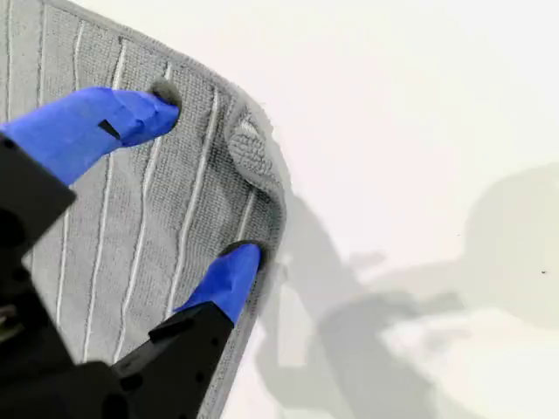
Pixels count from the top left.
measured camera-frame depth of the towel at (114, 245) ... 19.7 centimeters
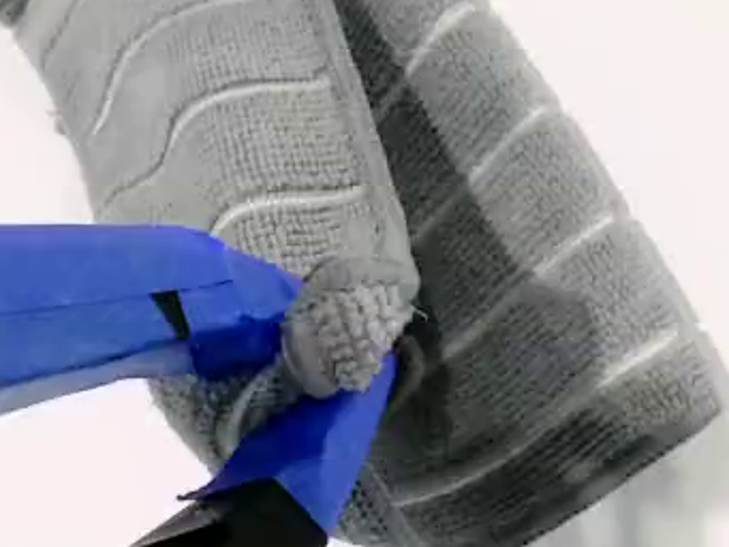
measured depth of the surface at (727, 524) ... 19.5 centimeters
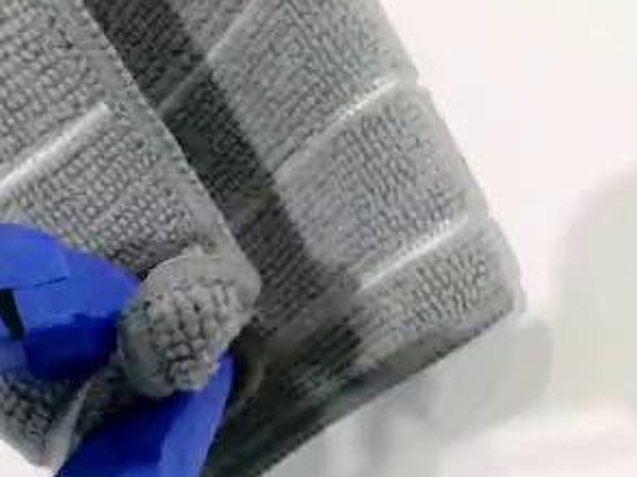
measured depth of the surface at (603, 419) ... 16.7 centimeters
